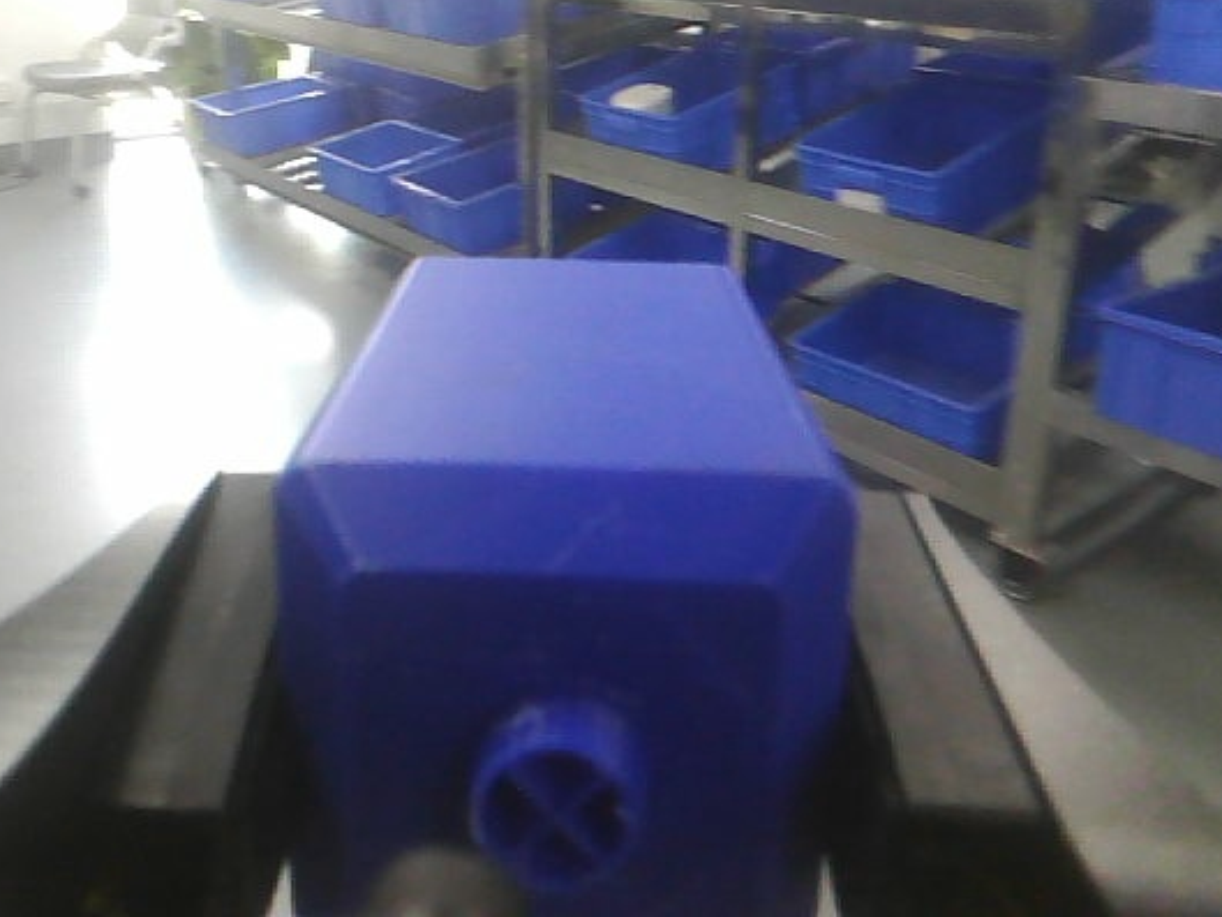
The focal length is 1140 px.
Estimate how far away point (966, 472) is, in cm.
194.4
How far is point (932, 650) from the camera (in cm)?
8.5
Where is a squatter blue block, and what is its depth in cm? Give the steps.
Position in the image: (567, 500)
Edges: (281, 584), (847, 593)
Apparent span = sqrt((847 - 281)^2 + (593 - 584)^2) = 566 px
Actual span: about 4.1 cm
Distance = focal length * actual span / apparent span = 1140 * 4.1 / 566 = 8.3 cm
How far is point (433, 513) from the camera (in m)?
0.080
